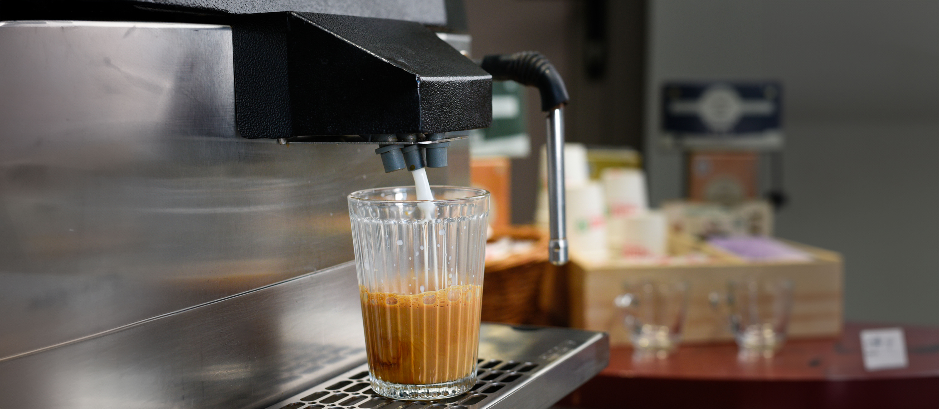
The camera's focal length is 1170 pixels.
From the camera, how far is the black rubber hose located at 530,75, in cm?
79.7 cm
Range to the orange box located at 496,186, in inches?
53.6 in
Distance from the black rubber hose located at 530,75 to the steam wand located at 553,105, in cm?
2.7 cm
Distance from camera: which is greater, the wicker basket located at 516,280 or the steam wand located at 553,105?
The wicker basket
